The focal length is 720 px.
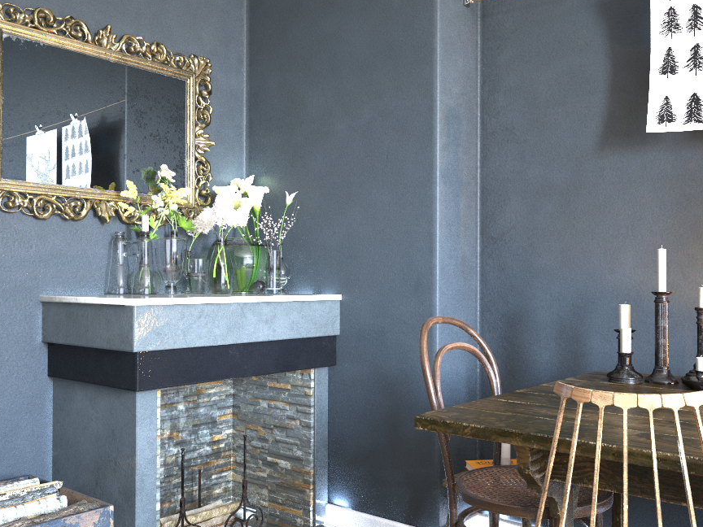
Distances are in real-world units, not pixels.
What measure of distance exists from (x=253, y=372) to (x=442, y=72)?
1348mm

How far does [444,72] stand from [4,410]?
204 cm

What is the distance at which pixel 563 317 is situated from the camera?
2.72 metres

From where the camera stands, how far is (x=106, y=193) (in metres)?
2.87

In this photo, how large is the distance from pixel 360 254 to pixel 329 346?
406 mm

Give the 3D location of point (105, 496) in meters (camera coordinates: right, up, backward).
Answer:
(-0.84, -0.80, -2.48)

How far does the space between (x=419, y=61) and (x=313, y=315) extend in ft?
3.57

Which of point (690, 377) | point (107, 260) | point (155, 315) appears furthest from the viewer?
point (107, 260)

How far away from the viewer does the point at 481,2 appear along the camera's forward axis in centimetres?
298

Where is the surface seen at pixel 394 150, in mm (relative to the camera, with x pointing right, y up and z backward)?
(171, 449, -2882)

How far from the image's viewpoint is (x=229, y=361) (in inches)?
103

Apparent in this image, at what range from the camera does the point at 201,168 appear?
3.21m

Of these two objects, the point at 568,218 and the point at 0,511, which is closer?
the point at 0,511

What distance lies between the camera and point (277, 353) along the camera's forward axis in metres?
2.80

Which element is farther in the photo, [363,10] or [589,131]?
[363,10]

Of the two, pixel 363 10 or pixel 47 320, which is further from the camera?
pixel 363 10

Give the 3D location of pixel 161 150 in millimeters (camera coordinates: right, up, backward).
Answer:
(-805, 477, -3084)

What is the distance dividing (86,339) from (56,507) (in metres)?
0.55

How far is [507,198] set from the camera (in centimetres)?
288

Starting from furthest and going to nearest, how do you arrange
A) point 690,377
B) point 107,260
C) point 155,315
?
point 107,260 > point 155,315 > point 690,377

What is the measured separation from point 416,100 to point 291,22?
0.83 meters

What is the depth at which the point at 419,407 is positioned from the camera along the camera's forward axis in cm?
278

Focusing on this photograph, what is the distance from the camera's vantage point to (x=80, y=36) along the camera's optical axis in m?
2.78
